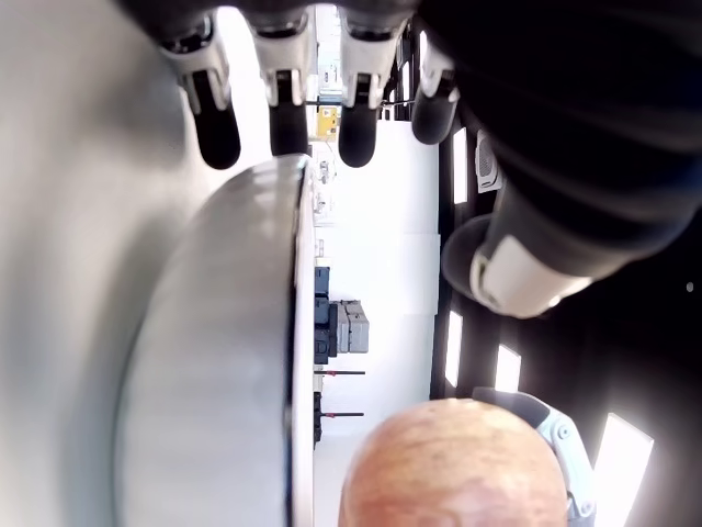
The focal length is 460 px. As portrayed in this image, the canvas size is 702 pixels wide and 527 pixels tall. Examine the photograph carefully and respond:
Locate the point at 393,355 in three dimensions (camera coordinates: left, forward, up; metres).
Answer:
(-0.512, 5.341, -0.976)

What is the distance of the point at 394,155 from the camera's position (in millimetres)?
4976

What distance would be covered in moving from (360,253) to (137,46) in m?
5.14

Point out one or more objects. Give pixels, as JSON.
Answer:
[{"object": "apple", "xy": [454, 467]}]

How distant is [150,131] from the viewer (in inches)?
3.56

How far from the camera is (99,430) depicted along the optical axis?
0.07 metres

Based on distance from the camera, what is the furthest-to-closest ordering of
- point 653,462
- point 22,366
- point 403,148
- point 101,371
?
point 403,148 → point 653,462 → point 101,371 → point 22,366

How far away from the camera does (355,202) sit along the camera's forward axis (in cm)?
513.9

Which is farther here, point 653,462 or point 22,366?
point 653,462

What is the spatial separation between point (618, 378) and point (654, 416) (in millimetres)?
405

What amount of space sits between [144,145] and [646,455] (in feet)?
8.04

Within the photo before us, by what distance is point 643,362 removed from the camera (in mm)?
2049

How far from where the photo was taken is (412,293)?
5.21 meters

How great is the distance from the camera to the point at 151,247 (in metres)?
0.10

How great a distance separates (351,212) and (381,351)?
1.66m

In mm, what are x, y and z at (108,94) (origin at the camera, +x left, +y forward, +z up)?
(42, 66, 31)

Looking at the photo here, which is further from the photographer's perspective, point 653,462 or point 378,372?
point 378,372

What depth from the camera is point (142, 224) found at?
91mm
